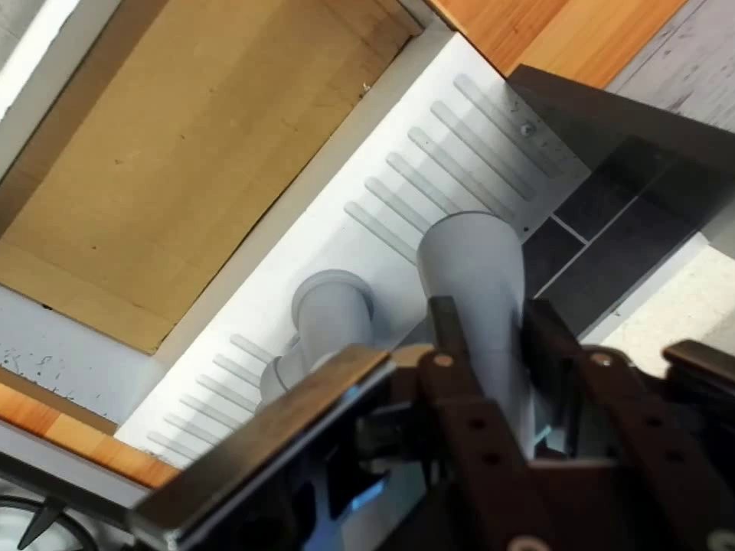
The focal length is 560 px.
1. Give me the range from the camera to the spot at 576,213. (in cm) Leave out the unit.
31.3
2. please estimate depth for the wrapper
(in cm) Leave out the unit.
not found
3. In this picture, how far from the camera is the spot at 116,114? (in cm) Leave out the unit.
38.3
